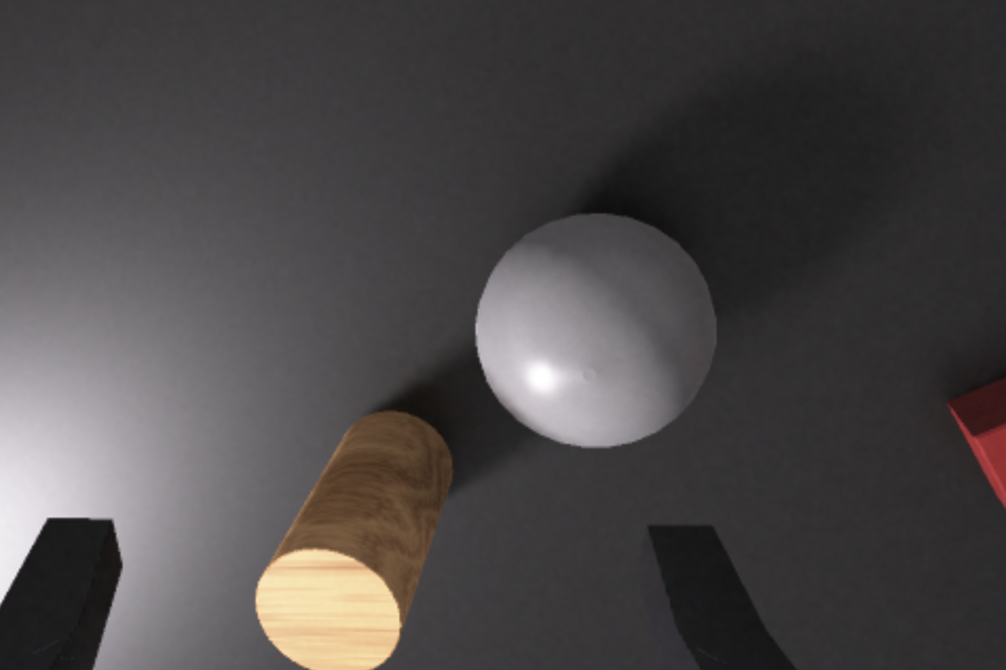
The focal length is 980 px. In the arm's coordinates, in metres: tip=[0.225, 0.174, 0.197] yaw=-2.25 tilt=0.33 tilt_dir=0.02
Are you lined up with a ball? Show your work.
Ball: pixel (597, 330)
Spot straight below the gripper: (489, 279)
Gap right in the picture ≈ 0.028 m
Gap up in the picture ≈ 0.006 m (measured in the arm's xy plane; from this camera angle, the point appears below the landing spot)
Picture right, in the arm's axes = (cos(yaw), sin(yaw)) = (cos(-2.25), sin(-2.25)) = (-0.628, -0.778)
Picture up, in the arm's axes = (-sin(yaw), cos(yaw)) = (0.778, -0.628)
Move = gap right * picture right + gap up * picture up = 0.028 * (-0.628, -0.778) + 0.006 * (0.778, -0.628) = (-0.013, -0.026) m
Goal = tip + move = (0.225, 0.174) + (-0.013, -0.026) = (0.212, 0.148) m
Length of the move = sqrt((-0.013)^2 + (-0.026)^2) = 0.029 m
Lined up (within 0.02 m)? 0.029 >= 0.02, so no
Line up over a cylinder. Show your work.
Cylinder: pixel (358, 548)
Spot straight below the gripper: (489, 279)
Gap right in the picture ≈ -0.018 m
Gap up in the picture ≈ -0.043 m
Picture right, in the arm's axes = (cos(yaw), sin(yaw)) = (cos(-2.25), sin(-2.25)) = (-0.628, -0.778)
Picture up, in the arm's axes = (-sin(yaw), cos(yaw)) = (0.778, -0.628)
Move = gap right * picture right + gap up * picture up = -0.018 * (-0.628, -0.778) + (-0.043) * (0.778, -0.628) = (-0.022, 0.041) m
Goal = tip + move = (0.225, 0.174) + (-0.022, 0.041) = (0.203, 0.215) m
Length of the move = sqrt((-0.022)^2 + 0.041^2) = 0.047 m
Lined up to begin with (within 0.02 m)? 0.047 >= 0.02, so no
